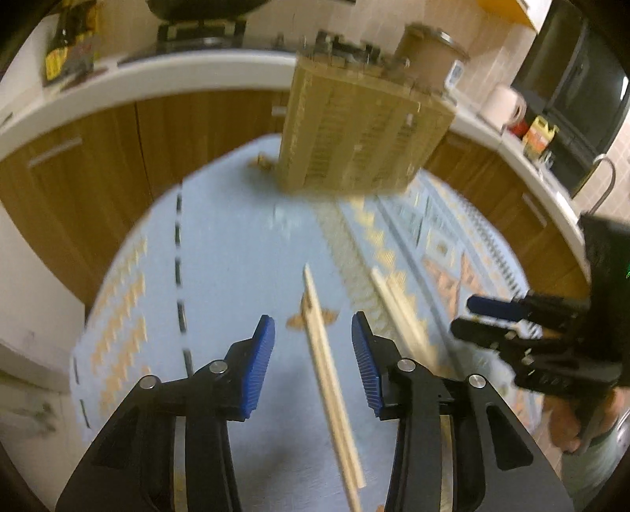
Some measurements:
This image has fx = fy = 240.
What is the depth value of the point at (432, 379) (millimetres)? Somewhere near 68 millimetres.
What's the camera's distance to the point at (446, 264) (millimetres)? It's 267 millimetres away.
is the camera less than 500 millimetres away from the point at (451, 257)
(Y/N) Y
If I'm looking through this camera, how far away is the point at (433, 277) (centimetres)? I'd estimate 24.9 centimetres.
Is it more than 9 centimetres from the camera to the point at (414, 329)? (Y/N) Y
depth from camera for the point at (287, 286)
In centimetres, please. Close to 20.2 centimetres.
